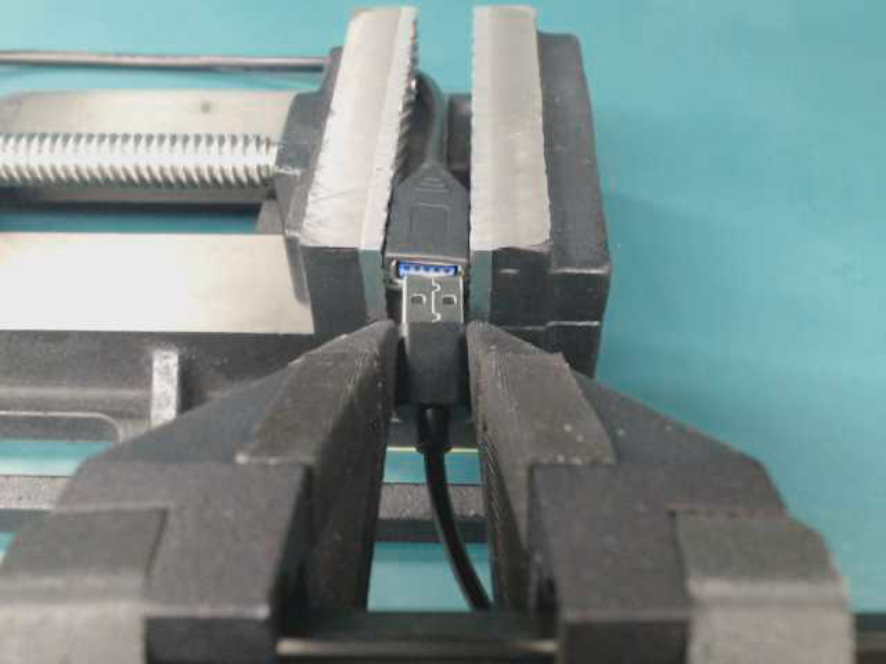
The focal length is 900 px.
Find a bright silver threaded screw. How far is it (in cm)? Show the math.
Position in the image: (35, 159)
Edges: (138, 134), (138, 187)
Apparent size = 187 − 134 = 53 px
Real size ≈ 1.4 cm
Distance = focal length × real size ÷ apparent size = 900 × 1.4 ÷ 53 = 23.8 cm
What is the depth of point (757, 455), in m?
0.23
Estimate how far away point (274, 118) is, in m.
0.29
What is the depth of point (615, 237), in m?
0.30
